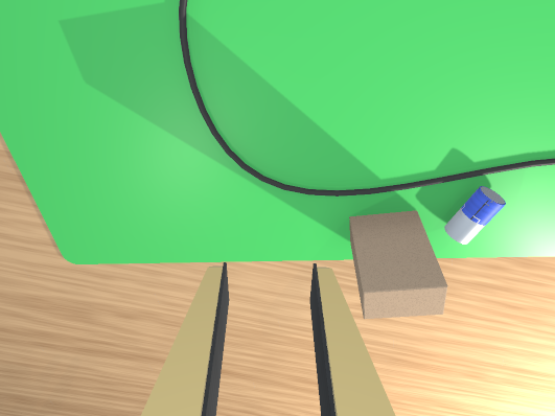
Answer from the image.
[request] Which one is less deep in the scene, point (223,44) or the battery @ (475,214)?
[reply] point (223,44)
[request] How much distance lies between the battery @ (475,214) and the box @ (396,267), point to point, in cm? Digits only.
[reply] 9.3
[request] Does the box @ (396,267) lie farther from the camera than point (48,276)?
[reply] Nope
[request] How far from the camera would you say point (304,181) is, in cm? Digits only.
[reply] 38.2
